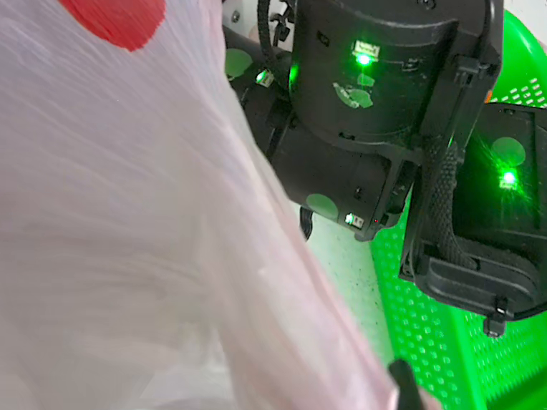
**Question:** The point at (531, 139) — depth? Give it in cm. No need to be exact.
**Answer:** approximately 19 centimeters

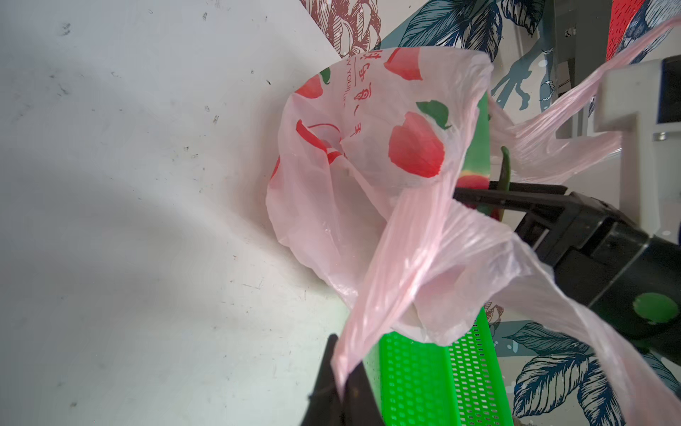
**Question:** The point at (325, 85) — depth? Give it in cm. No need to be exact.
**Answer:** approximately 20 centimeters

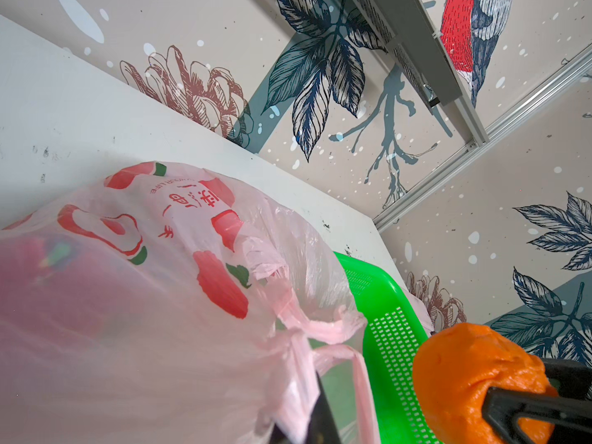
**Question:** The point at (271, 134) — depth? Give it in cm. No need to be exact.
**Answer:** approximately 67 centimeters

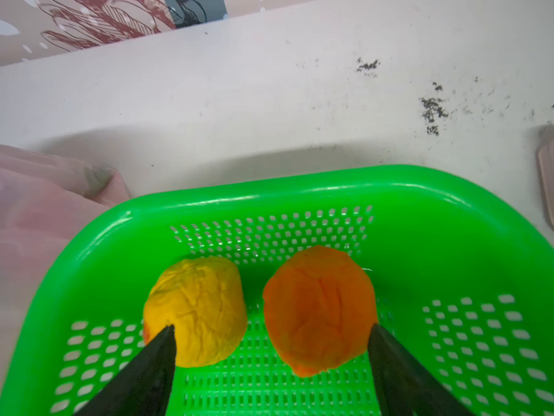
**Question:** The point at (118, 80) — depth? Give it in cm. No need to be exact.
**Answer:** approximately 34 centimeters

